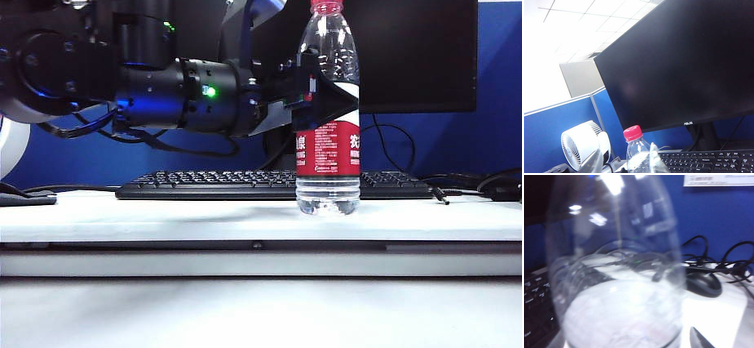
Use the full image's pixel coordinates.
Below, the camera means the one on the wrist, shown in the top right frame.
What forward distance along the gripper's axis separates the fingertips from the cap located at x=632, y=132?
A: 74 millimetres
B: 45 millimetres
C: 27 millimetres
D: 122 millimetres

D

